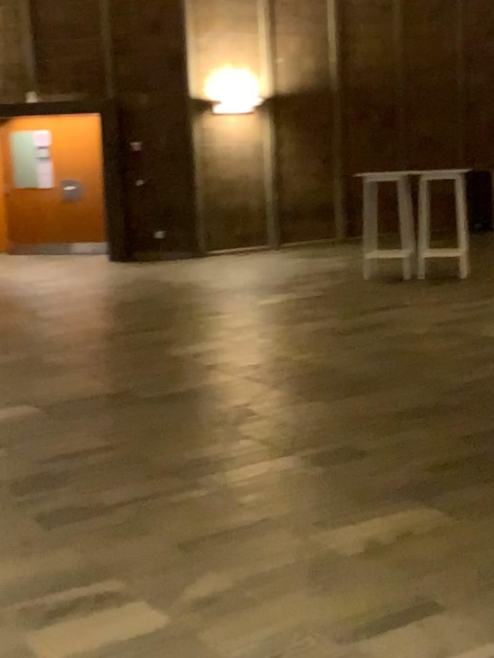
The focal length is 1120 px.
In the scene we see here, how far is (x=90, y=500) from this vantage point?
4.91m

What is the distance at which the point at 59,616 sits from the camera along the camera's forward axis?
3774 millimetres

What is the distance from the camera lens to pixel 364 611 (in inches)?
144

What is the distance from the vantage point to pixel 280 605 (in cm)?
374
